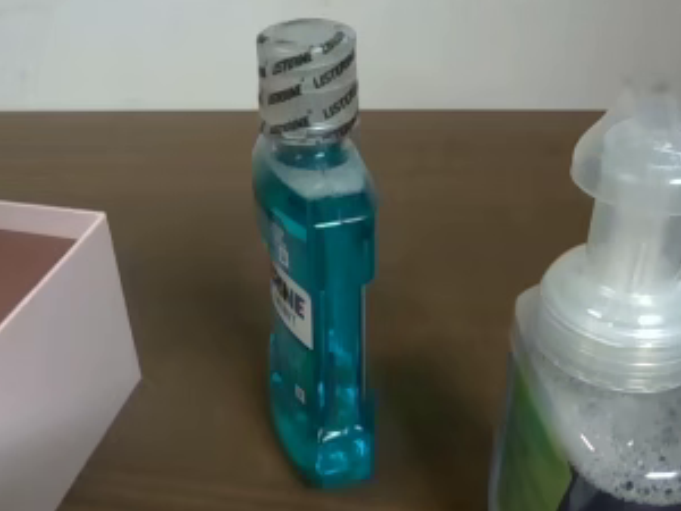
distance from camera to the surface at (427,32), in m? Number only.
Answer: 0.584
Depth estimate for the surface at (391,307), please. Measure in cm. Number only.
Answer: 39.8
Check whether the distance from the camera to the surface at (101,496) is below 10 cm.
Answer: No
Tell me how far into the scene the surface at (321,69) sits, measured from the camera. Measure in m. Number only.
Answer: 0.217
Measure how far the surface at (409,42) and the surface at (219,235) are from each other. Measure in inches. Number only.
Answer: 9.6
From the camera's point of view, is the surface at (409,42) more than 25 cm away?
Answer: Yes
